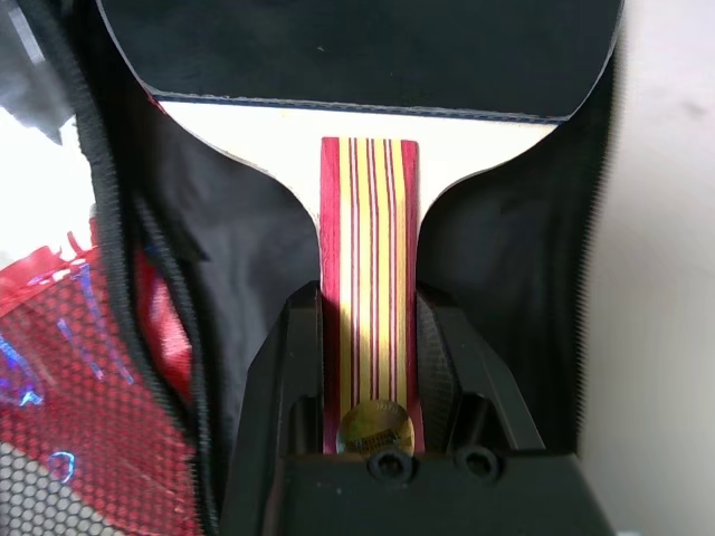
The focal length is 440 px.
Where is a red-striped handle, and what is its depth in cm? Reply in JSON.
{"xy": [369, 175], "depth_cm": 12.3}
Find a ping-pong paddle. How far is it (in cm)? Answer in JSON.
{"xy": [373, 105], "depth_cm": 13.1}
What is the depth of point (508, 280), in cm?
15.7
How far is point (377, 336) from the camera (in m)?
0.119
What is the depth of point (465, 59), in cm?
13.6
